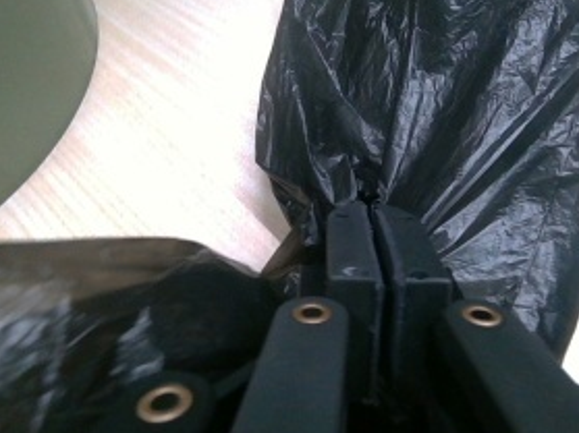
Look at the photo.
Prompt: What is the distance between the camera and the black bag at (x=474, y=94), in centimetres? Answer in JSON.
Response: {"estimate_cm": 9.8}

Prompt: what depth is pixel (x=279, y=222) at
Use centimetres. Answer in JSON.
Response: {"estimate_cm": 10.3}

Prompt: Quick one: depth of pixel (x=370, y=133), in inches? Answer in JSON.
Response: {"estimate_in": 3.8}

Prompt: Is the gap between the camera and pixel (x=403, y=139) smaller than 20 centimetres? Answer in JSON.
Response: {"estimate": true}

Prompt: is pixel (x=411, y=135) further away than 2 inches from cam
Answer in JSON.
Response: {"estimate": true}

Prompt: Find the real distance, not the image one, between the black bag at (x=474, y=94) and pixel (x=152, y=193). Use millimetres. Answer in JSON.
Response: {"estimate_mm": 86}

